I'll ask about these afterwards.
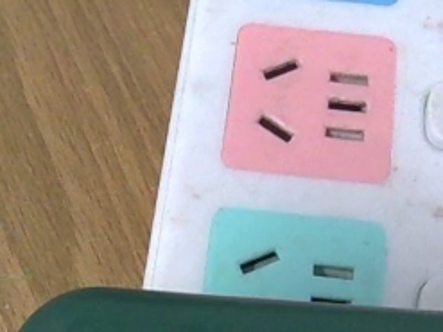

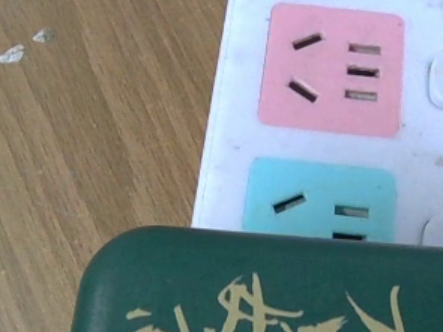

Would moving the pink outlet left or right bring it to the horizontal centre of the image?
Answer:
Left.
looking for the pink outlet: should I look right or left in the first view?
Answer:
Right.
